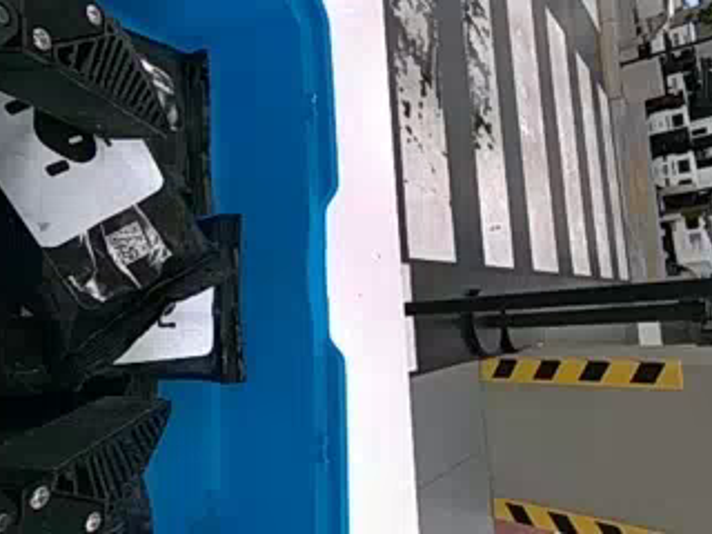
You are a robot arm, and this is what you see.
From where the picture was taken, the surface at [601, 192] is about four hundred ninety-two centimetres away.
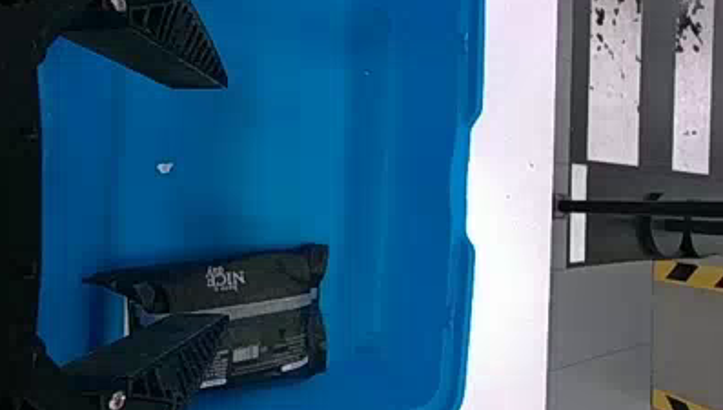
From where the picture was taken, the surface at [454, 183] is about twenty-six centimetres away.
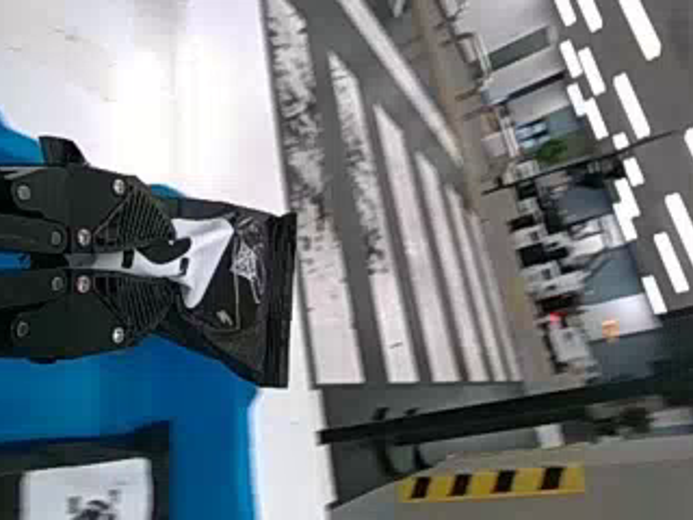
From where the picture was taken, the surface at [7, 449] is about twenty-one centimetres away.
